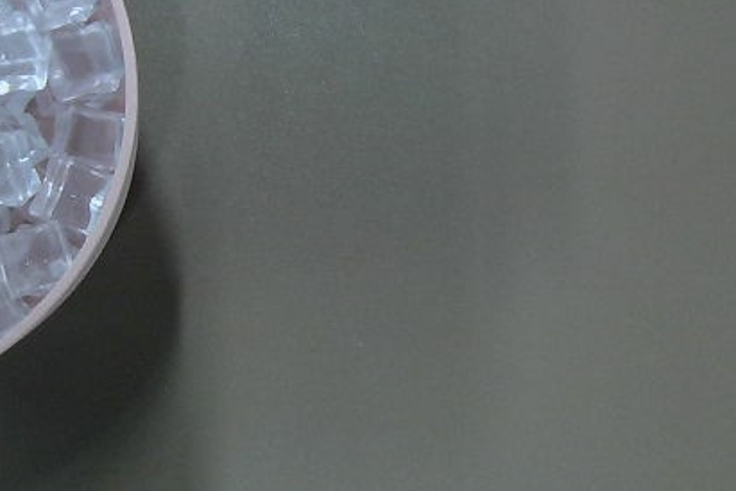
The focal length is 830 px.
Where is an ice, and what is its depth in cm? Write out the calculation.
Position in the image: (85, 56)
Edge pixels: (77, 27), (90, 96)
Size in the image = sqrt((90 - 77)^2 + (96 - 27)^2) = 70 px
Real size ≈ 2.4 cm
Distance from the camera = focal length * real size / size in the image = 830 * 2.4 / 70 = 28.5 cm
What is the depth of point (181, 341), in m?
0.36
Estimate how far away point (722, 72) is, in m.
0.38
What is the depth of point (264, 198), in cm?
36.1
